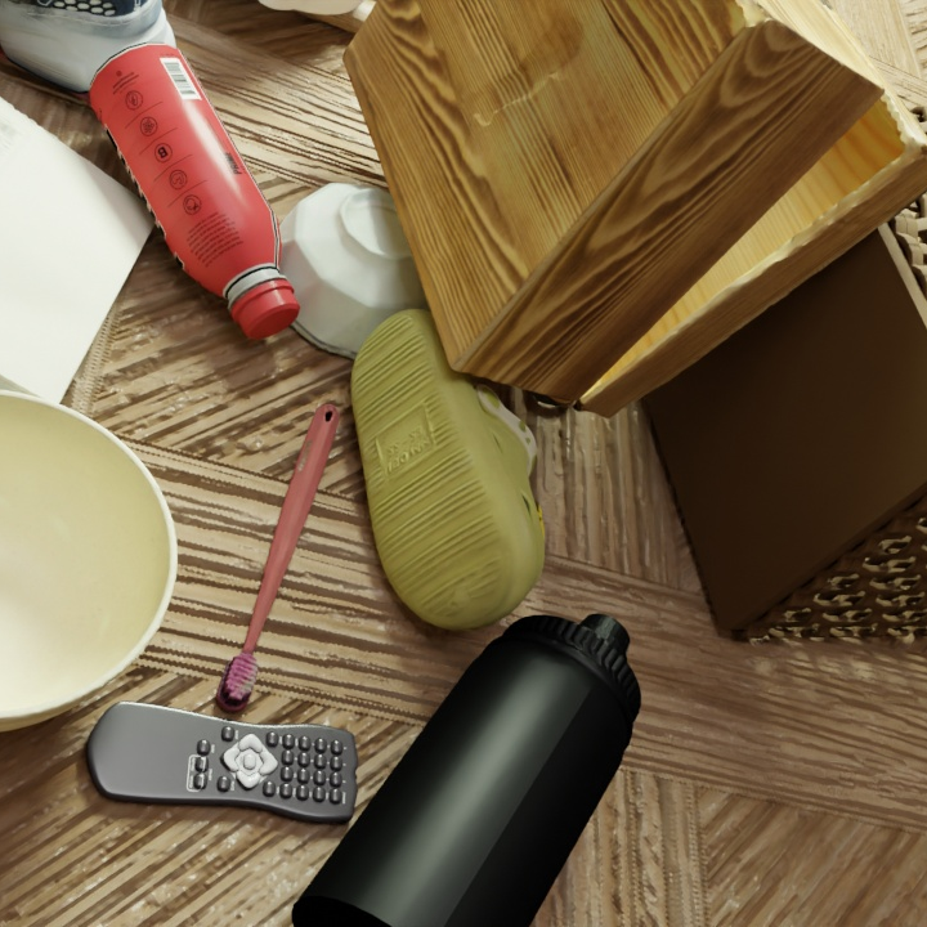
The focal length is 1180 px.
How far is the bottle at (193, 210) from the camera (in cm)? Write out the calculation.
Edges: (120, 53), (279, 332)
Real size across the line of sight ≈ 18.4 cm
Apparent size = √((279 - 120)² + (332 - 53)²) = 321 px
Distance = focal length · real size / apparent size = 1180 · 18.4 / 321 = 67.6 cm
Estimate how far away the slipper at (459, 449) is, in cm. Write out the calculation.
Edges: (421, 309), (472, 630)
Real size across the line of sight ≈ 17.7 cm
Apparent size = √((472 - 421)² + (630 - 309)²) = 325 px
Distance = focal length · real size / apparent size = 1180 · 17.7 / 325 = 64.3 cm
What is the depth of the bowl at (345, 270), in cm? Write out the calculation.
Edges: (350, 183), (350, 358)
Real size across the line of sight ≈ 10.5 cm
Apparent size = 358 - 183 = 175 px
Distance = focal length · real size / apparent size = 1180 · 10.5 / 175 = 70.8 cm
